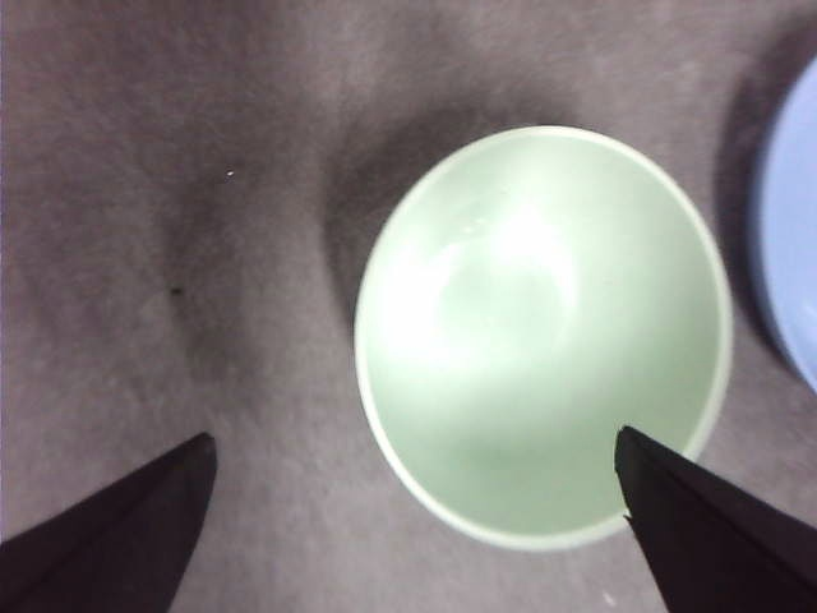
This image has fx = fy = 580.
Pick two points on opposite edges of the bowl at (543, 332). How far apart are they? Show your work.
Physical size ≈ 13.8 cm
Edges: (396, 472), (687, 196)
Size in the image = sqrt((687 - 396)^2 + (472 - 196)^2) = 401 px
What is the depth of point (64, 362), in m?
0.202
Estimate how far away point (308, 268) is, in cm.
22.3
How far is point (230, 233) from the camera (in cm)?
21.4
